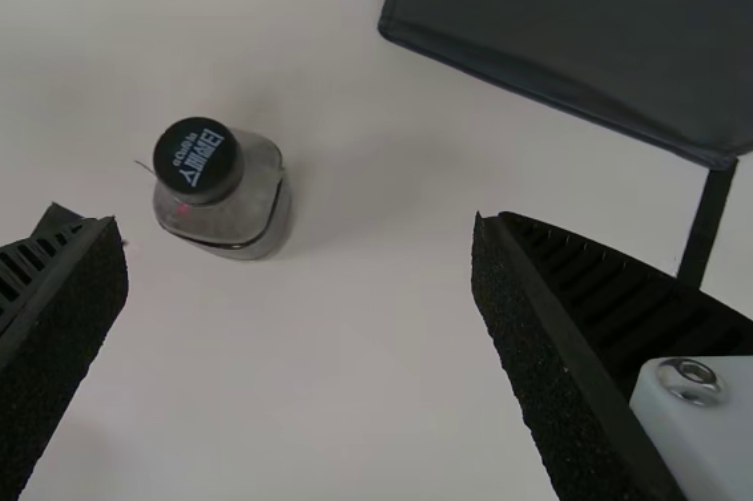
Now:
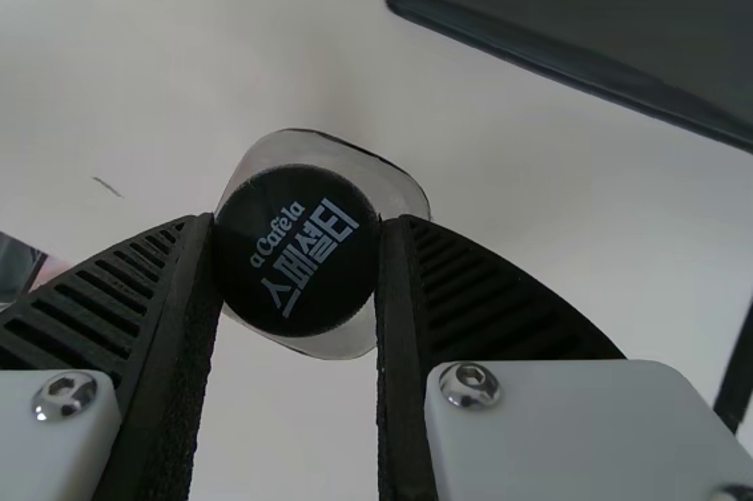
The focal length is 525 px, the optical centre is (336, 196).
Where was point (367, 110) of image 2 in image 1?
[362, 113]
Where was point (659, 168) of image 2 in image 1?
[599, 163]
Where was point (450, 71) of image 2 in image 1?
[429, 83]
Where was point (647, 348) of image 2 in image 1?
hidden
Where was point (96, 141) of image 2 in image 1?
[139, 131]
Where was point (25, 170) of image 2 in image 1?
[79, 153]
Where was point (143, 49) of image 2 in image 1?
[181, 61]
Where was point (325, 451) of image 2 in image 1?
[321, 391]
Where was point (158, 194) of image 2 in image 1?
hidden
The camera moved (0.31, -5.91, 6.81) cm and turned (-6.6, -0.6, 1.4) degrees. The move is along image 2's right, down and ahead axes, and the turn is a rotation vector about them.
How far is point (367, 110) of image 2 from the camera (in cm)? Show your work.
In image 1: (362, 113)
Lens distortion: small
With the camera's turn undone = (362, 113) rotated by (6.6, 0.6, -1.4) degrees = (365, 49)
Disparity in y = 49 - 110 = -61 px
Pixels from centre = 49 - 196 = -147 px
Depth = (focal length * move down - pixels from centre * move ahead) / disparity = (525 * (-5.91) - (-147) * 6.81) / (-61) = (-3102.75 - (-1001.07)) / (-61) = -2101.68 / (-61) = 34.5 cm
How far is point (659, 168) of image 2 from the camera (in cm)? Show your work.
In image 1: (599, 163)
Lens distortion: small
With the camera's turn undone = (599, 163) rotated by (6.6, 0.6, -1.4) degrees = (608, 95)
Disparity in y = 95 - 168 = -73 px
Pixels from centre = 95 - 196 = -101 px
Depth = (focal length * move down - pixels from centre * move ahead) / disparity = (525 * (-5.91) - (-101) * 6.81) / (-73) = (-3102.75 - (-687.81)) / (-73) = -2414.94 / (-73) = 33.1 cm
